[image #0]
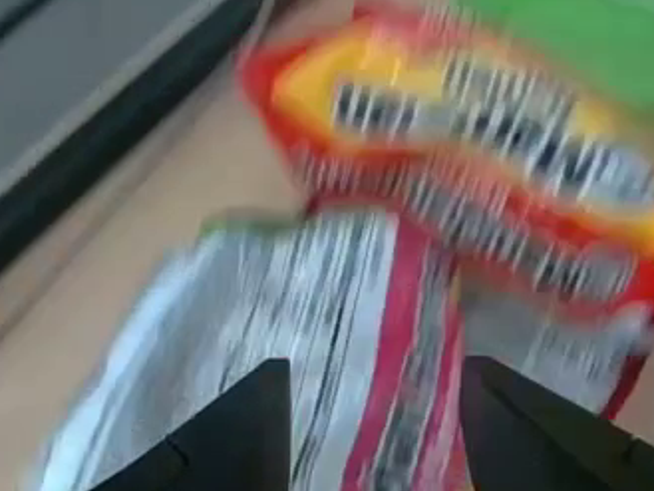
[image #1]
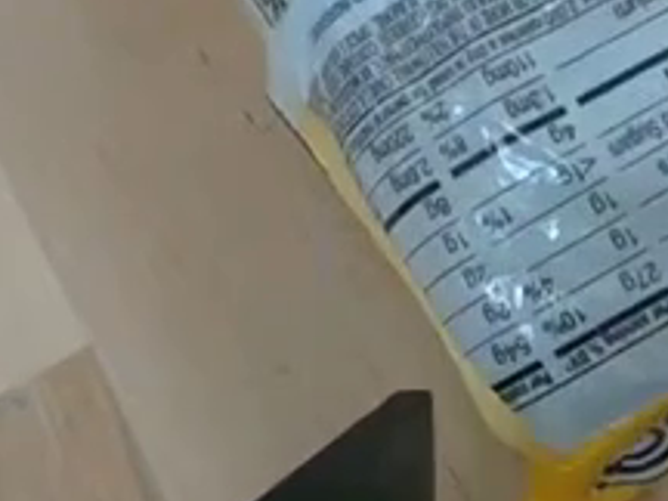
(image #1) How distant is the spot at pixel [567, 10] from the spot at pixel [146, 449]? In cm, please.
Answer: The distance is about 7.9 centimetres.
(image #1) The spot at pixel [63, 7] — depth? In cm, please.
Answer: 16.8 centimetres or so.
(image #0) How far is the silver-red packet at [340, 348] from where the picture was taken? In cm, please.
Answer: The camera is 16.1 centimetres from the silver-red packet at [340, 348].
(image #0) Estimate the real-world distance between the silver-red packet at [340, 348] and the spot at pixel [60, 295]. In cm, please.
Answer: Close to 17.1 centimetres.
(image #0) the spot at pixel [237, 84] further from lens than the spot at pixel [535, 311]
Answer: yes
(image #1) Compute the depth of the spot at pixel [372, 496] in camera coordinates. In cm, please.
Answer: Looks like 7.8 centimetres.
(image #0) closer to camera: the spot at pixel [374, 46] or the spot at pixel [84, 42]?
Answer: The spot at pixel [374, 46] is in front.
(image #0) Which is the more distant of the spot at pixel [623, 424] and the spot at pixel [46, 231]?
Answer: That would be the spot at pixel [46, 231].
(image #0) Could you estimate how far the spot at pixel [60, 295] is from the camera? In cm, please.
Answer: Maybe 28.2 centimetres.
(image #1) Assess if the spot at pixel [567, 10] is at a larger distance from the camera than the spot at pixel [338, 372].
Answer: no
